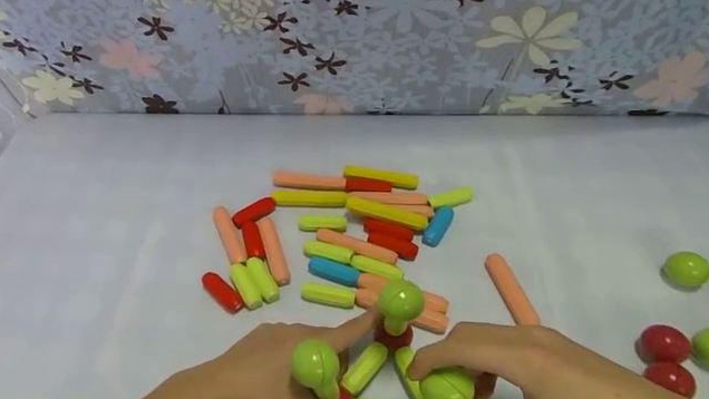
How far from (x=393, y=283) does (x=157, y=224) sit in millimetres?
301

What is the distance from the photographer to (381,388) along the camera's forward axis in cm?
47.6

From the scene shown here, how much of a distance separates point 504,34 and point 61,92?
57.3cm

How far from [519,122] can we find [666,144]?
0.17 metres

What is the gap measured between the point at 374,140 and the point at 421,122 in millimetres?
74

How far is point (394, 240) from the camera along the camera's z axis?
579 mm

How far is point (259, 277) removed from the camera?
541 millimetres

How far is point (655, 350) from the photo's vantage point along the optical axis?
19.60 inches

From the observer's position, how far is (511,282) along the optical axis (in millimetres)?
545

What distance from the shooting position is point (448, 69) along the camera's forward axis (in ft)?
2.08

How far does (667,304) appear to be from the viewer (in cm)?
54.6

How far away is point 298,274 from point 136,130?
35.3 centimetres

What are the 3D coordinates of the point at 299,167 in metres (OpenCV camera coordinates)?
(-0.067, -0.044, 0.654)

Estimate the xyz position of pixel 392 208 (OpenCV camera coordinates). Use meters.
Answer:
(0.039, 0.010, 0.583)

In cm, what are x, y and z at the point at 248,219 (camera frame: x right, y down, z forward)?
(-11.8, 2.4, 59.1)

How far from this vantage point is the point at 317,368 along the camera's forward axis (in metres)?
0.38

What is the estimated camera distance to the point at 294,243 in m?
0.57
